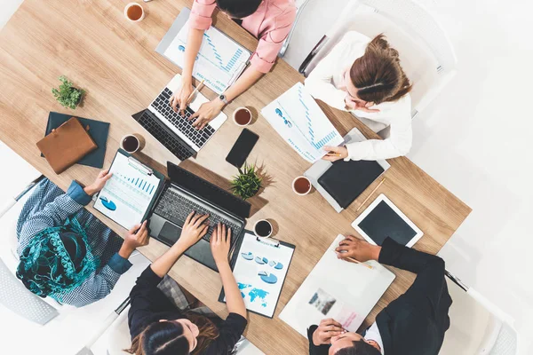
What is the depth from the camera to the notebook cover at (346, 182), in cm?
156.6
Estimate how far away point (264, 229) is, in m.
1.551
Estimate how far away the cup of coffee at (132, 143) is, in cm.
157.8
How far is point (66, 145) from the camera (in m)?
1.585
